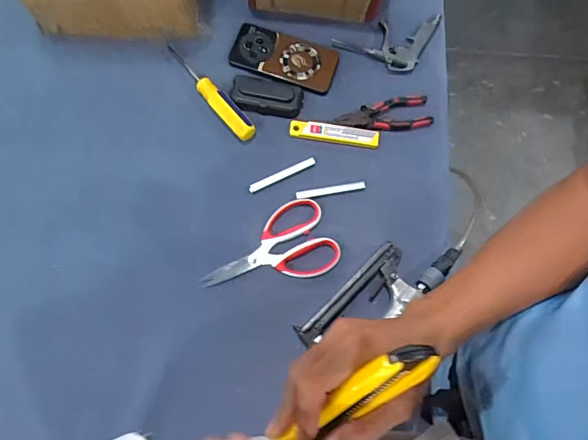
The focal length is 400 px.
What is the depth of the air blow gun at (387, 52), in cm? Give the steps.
Edges: (331, 40), (435, 31)
Actual size ≈ 17.0 cm
Size in pixels = √((435 − 331)² + (40 − 31)²) = 104 px
Depth = focal length × actual size / size in pixels = 400 × 17.0 / 104 = 65.4 cm
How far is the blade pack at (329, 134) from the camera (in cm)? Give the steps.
Edges: (289, 127), (379, 140)
Actual size ≈ 13.8 cm
Size in pixels = √((379 − 289)² + (140 − 127)²) = 91 px
Depth = focal length × actual size / size in pixels = 400 × 13.8 / 91 = 60.7 cm
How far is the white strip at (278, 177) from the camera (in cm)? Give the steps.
Edges: (249, 190), (315, 159)
Actual size ≈ 10.6 cm
Size in pixels = √((315 − 249)² + (190 − 159)²) = 73 px
Depth = focal length × actual size / size in pixels = 400 × 10.6 / 73 = 58.1 cm
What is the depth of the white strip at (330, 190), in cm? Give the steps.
Edges: (295, 196), (365, 184)
Actual size ≈ 10.4 cm
Size in pixels = √((365 − 295)² + (196 − 184)²) = 71 px
Depth = focal length × actual size / size in pixels = 400 × 10.4 / 71 = 58.6 cm
